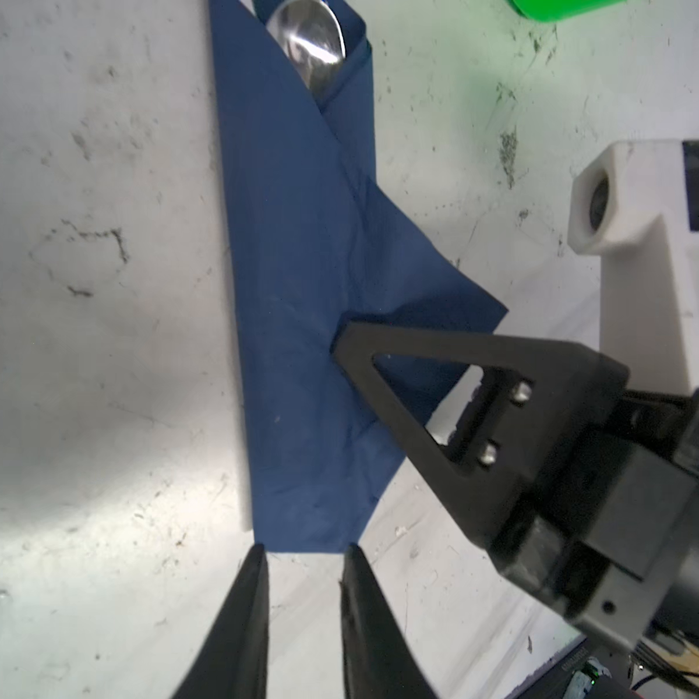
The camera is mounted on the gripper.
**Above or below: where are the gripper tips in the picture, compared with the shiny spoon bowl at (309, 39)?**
below

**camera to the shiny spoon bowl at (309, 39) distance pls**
14.6 centimetres

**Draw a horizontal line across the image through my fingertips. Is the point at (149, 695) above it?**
no

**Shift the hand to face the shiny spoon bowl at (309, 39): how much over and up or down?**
0.2 centimetres to the right; 11.7 centimetres up

